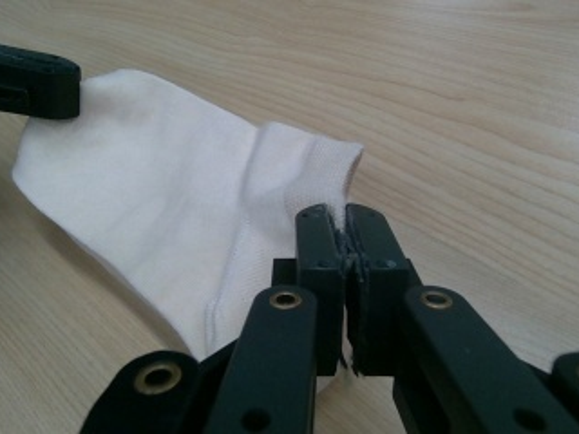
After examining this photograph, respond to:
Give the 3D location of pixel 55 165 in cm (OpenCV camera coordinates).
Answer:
(-10.5, -2.3, 18.0)

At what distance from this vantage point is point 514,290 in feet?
0.473

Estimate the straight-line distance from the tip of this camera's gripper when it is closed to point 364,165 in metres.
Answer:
0.090

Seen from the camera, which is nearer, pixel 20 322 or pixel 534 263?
pixel 534 263

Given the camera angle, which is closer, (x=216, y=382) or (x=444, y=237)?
(x=216, y=382)

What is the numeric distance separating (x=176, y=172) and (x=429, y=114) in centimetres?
13.1

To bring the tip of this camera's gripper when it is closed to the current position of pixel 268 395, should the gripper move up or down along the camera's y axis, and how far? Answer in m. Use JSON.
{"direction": "down", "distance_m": 0.016}

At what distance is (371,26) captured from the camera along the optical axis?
0.843 feet

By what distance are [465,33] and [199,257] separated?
211mm

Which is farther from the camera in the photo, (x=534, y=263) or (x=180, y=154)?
(x=180, y=154)

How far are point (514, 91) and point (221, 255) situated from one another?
0.572 ft

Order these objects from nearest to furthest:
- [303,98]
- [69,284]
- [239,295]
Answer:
[239,295] < [69,284] < [303,98]

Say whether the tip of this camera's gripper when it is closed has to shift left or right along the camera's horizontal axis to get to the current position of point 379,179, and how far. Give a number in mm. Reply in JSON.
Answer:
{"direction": "right", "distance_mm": 29}

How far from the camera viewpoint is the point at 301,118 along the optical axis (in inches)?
8.70

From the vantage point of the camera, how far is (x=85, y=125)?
183mm

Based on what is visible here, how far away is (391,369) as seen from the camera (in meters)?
0.077

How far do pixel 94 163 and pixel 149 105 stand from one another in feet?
0.121

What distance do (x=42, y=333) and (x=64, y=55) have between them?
242mm

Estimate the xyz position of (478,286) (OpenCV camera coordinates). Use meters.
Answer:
(0.073, 0.027, 0.148)

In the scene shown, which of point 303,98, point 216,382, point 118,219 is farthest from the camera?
point 303,98

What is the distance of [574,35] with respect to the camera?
214 mm

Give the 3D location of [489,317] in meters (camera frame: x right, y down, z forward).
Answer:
(0.073, 0.037, 0.141)

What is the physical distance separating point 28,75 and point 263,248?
137 mm

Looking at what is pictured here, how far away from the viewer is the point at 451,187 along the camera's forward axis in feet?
0.575

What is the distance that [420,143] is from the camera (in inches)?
7.58

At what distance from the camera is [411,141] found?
19.5 centimetres

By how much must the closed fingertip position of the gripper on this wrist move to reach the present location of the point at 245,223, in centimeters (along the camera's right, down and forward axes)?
(-2.8, -0.4, 2.0)
